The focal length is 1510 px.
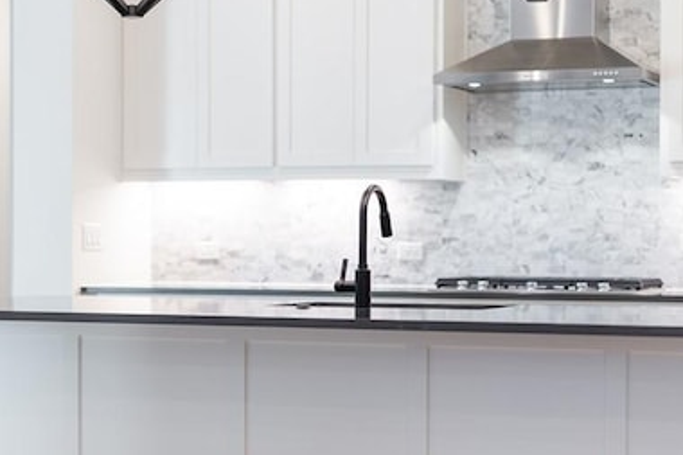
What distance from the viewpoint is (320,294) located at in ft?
21.8

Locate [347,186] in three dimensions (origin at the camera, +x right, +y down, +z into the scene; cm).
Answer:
(3, -20, 727)

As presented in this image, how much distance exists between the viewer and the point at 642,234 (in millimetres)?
6742

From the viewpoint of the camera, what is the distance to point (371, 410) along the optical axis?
4.39 m

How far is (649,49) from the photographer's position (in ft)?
22.0

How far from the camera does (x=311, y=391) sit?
4.47 meters

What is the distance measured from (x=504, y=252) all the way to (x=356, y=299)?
247 cm

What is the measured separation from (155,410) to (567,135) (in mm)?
2902

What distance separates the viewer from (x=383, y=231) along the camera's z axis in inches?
185

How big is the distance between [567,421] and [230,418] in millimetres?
1044

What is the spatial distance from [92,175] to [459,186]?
1.73 metres

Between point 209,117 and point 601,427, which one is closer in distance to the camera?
point 601,427

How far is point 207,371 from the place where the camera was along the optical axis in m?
4.61

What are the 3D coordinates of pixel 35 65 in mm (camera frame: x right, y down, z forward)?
(-1425, -751, 7086)

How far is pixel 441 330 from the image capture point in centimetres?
386

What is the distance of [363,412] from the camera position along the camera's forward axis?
173 inches

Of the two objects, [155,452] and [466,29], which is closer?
[155,452]

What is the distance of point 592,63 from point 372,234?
147 cm

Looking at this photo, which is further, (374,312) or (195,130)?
(195,130)

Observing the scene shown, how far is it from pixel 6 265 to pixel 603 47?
4.52 m

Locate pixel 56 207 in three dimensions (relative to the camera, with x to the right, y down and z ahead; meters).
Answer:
(-1.32, -0.09, 7.06)
